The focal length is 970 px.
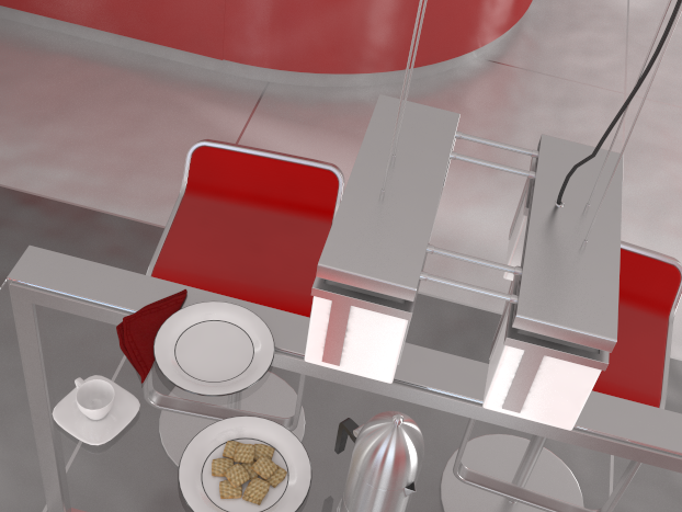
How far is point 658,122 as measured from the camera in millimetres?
4175

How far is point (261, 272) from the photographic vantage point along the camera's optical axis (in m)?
2.29

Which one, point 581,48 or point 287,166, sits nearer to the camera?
point 287,166

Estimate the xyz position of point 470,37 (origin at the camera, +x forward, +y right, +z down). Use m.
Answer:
(4.13, 0.56, -0.94)

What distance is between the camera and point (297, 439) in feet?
5.44

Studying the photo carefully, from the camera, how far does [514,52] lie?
174 inches

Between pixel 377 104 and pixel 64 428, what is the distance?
830mm

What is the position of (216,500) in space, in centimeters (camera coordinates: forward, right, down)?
(158, -20, 39)

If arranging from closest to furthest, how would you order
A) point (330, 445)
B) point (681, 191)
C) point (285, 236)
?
1. point (330, 445)
2. point (285, 236)
3. point (681, 191)

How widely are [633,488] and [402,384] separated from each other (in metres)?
0.44

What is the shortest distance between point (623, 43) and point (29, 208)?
2.85 m

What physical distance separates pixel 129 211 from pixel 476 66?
175cm

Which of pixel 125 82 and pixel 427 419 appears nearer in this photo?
pixel 427 419

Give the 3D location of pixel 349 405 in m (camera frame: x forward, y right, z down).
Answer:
(1.74, 0.02, 0.26)

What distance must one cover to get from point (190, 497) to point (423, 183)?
2.49ft

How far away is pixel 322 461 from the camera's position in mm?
1652

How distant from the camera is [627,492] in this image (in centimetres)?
168

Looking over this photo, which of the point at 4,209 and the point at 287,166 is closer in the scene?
the point at 287,166

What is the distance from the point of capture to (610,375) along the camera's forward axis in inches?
86.2

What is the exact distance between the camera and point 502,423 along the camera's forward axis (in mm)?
1747

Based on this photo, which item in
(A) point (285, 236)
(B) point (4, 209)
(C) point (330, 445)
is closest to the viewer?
(C) point (330, 445)

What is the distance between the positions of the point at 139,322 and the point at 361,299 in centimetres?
92

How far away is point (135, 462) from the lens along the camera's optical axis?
1612mm
